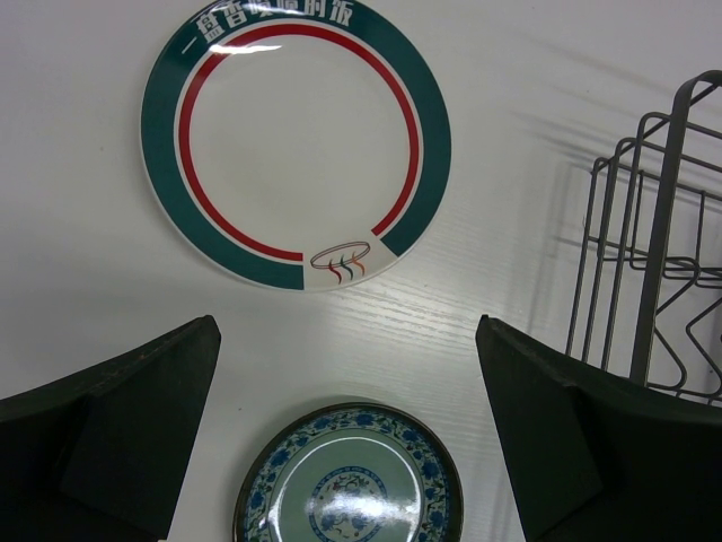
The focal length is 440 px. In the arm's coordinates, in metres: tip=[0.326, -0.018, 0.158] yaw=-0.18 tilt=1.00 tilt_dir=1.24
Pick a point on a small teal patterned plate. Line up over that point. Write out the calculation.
Small teal patterned plate: at (351, 475)
Spot straight below the gripper: (302, 324)
Error right in the picture ≈ 0.033 m
Error up in the picture ≈ -0.101 m
Picture right, in the arm's axes = (cos(yaw), sin(yaw)) = (cos(-0.18), sin(-0.18)) = (0.984, -0.179)
Picture up, in the arm's axes = (-sin(yaw), cos(yaw)) = (0.179, 0.984)
Move = error right × picture right + error up × picture up = 0.033 × (0.984, -0.179) + (-0.101) × (0.179, 0.984) = (0.014, -0.105) m
Goal = tip + move = (0.326, -0.018) + (0.014, -0.105) = (0.340, -0.123) m
Length of the move = √(0.014² + (-0.105)²) = 0.106 m
Lined up before moving (within 0.02 m)? 0.106 ≥ 0.02, so no
